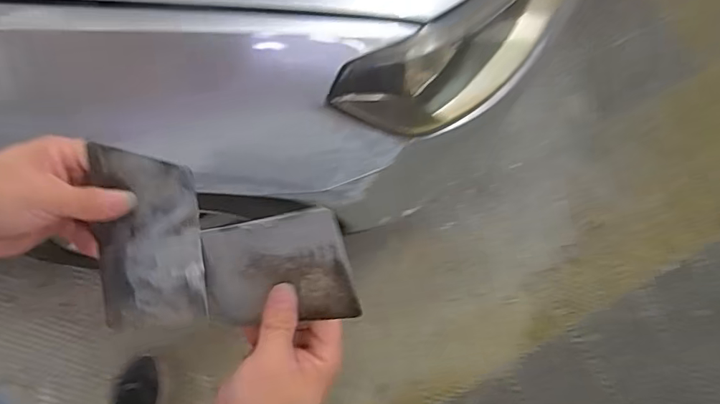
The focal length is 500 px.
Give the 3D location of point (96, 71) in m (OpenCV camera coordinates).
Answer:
(-0.265, -0.132, 0.507)

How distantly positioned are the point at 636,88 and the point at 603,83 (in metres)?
0.092

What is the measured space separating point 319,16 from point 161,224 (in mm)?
286

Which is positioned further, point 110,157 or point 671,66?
point 671,66

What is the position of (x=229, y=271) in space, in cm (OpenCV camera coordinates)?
(-9.1, 4.9, 35.2)

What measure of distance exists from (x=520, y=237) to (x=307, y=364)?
106.8 cm

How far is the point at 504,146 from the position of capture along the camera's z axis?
1.354 meters

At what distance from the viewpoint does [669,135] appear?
4.410 feet

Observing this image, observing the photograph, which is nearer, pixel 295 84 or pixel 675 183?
pixel 295 84

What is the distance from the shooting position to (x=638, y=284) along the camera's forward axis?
1.247 m

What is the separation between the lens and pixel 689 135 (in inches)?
52.62

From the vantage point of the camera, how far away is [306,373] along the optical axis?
319 millimetres

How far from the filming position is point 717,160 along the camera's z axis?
1294 millimetres

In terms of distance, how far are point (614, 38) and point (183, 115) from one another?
4.313 ft

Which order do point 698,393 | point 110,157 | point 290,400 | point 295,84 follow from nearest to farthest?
point 290,400
point 110,157
point 295,84
point 698,393

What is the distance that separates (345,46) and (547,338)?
3.145ft

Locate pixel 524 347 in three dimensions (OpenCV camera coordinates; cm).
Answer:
(39.6, 35.1, 121.4)

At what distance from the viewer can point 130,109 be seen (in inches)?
21.18

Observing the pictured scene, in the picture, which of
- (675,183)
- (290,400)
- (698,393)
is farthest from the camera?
(675,183)

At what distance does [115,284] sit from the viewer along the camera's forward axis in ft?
1.193

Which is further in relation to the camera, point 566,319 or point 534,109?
point 534,109

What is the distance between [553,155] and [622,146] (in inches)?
7.25

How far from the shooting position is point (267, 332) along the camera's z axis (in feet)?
1.046
